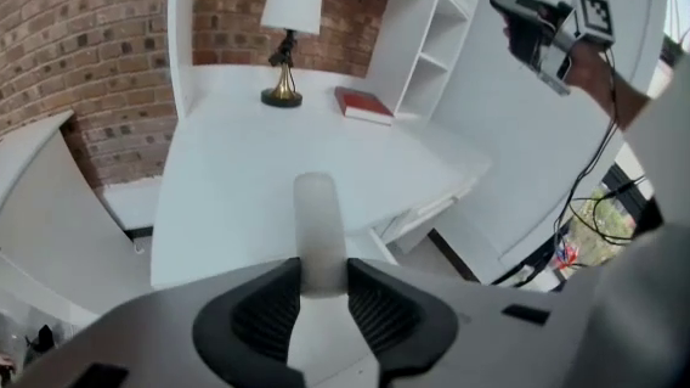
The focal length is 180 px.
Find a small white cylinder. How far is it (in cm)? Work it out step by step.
Pixel: (317, 221)
Endpoints: (313, 173), (327, 295)
Size in the image = √((327 - 313)² + (295 - 173)²) = 123 px
Physical size ≈ 8.4 cm
Distance from the camera = focal length · physical size / size in the image = 180 · 8.4 / 123 = 12.3 cm
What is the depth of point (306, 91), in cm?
68.1
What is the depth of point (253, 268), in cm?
9.2
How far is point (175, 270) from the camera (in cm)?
15.0
